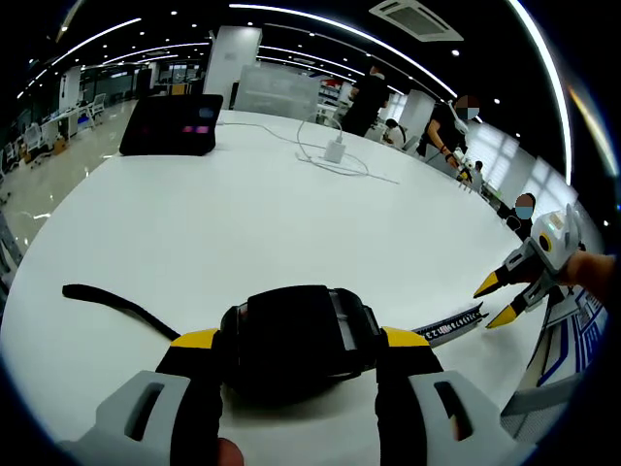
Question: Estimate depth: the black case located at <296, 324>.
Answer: 7.4 cm

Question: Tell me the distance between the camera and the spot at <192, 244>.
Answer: 19.1 cm

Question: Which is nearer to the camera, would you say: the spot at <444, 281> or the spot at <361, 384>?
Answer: the spot at <361, 384>

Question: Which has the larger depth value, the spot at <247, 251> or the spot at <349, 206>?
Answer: the spot at <349, 206>

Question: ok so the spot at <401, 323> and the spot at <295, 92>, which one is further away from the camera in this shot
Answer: the spot at <295, 92>

